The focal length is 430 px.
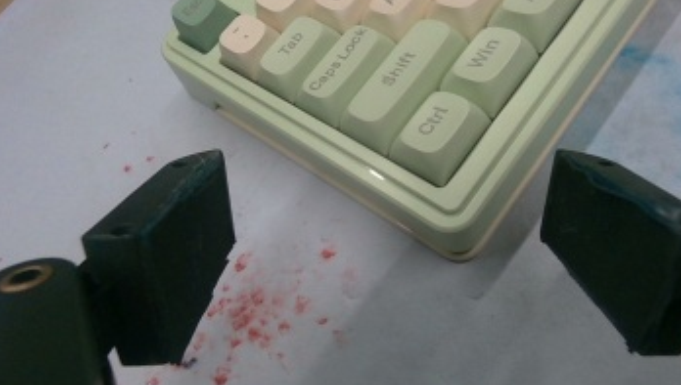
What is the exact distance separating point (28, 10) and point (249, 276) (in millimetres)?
290

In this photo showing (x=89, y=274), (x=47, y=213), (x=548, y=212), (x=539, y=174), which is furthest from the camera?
(x=47, y=213)

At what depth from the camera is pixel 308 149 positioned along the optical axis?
0.13 meters

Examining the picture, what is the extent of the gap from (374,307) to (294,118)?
62 mm

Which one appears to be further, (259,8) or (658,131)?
(259,8)

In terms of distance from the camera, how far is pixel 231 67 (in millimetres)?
150

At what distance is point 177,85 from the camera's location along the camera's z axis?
205 millimetres

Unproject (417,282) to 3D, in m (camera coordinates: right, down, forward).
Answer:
(0.022, 0.026, 0.120)

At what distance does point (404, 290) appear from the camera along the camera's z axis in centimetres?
12.1

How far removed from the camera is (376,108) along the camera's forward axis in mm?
115

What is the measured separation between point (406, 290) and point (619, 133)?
7.5 centimetres

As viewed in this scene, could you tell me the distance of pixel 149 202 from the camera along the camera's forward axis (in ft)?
0.27

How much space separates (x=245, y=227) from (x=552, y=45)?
113 mm

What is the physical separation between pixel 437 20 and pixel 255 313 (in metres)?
0.10

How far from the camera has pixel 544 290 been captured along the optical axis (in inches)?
4.19

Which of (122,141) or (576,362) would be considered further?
(122,141)

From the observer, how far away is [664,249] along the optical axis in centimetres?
6.5

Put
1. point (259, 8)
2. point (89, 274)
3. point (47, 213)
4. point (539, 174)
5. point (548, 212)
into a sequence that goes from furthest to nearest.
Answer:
point (47, 213), point (259, 8), point (539, 174), point (548, 212), point (89, 274)

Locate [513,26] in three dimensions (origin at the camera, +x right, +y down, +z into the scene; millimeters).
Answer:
(47, -45, 113)

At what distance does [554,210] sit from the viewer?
0.303 ft

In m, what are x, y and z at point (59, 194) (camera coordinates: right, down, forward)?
(-0.129, 0.001, 0.202)

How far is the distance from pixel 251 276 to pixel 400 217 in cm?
5.5
